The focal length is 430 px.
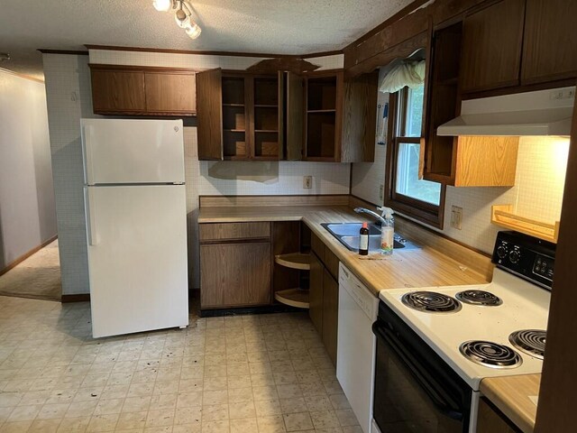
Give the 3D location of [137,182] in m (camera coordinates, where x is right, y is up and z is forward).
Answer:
(-1.10, 0.25, 3.11)

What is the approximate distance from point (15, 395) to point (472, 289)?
2.63m

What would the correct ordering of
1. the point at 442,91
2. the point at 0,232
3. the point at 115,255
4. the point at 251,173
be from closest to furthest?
the point at 442,91
the point at 115,255
the point at 251,173
the point at 0,232

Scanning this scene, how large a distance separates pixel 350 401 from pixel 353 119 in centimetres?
214

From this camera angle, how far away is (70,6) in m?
2.46

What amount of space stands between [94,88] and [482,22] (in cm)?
301

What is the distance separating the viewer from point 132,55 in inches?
141

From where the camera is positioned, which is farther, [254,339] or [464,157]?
[254,339]

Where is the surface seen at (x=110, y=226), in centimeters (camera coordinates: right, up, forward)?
(-130, -8, 312)

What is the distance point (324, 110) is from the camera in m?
3.63

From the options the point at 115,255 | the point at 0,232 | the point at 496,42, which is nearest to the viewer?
the point at 496,42

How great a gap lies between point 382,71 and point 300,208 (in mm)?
1382

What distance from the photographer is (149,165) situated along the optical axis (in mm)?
3109

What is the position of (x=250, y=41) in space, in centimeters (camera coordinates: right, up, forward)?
(-29, 134, 326)

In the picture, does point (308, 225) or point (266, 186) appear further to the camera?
point (266, 186)

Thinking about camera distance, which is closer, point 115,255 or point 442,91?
point 442,91

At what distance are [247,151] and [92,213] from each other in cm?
134

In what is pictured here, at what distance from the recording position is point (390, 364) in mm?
1709

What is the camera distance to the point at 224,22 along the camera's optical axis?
274 centimetres

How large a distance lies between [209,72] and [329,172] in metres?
1.43

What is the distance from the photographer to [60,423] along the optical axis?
230 centimetres

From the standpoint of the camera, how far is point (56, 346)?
312 cm

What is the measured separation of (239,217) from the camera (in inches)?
137
